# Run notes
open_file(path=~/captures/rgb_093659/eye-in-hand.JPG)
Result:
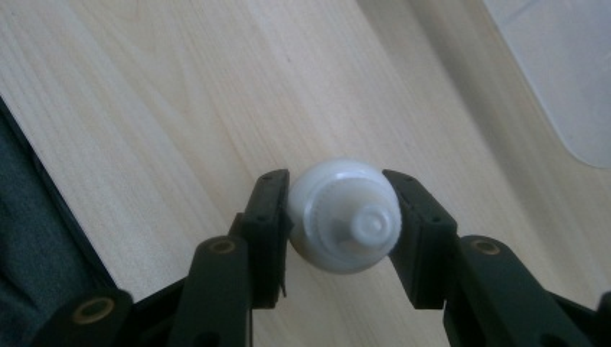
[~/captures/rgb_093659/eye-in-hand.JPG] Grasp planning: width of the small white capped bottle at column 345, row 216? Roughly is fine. 1 inch
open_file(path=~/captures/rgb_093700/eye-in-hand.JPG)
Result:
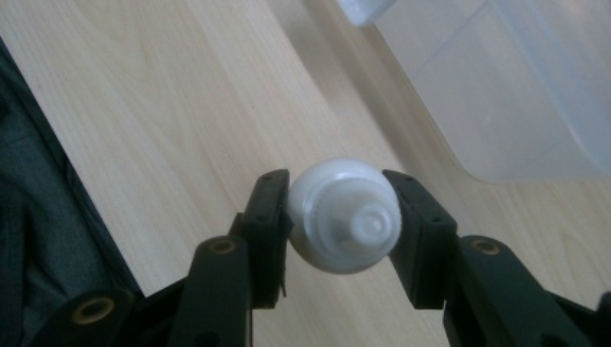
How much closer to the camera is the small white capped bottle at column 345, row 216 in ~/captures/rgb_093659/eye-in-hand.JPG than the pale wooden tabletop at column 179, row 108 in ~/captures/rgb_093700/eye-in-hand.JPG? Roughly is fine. 5 inches
